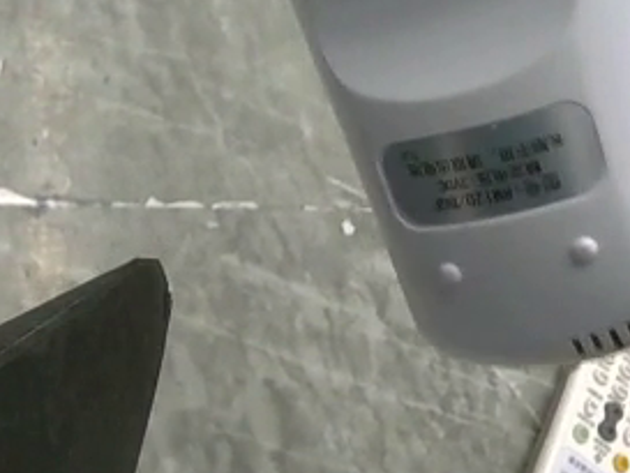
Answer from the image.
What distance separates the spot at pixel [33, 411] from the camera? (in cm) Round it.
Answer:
11 centimeters
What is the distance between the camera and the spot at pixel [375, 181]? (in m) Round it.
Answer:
0.12 meters
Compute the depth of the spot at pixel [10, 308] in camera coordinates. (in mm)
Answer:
337 millimeters
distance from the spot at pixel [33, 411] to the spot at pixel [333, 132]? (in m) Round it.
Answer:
0.31 meters
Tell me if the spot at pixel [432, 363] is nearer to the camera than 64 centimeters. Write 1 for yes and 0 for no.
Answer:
1
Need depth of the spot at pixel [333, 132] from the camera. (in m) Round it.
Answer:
0.41 meters
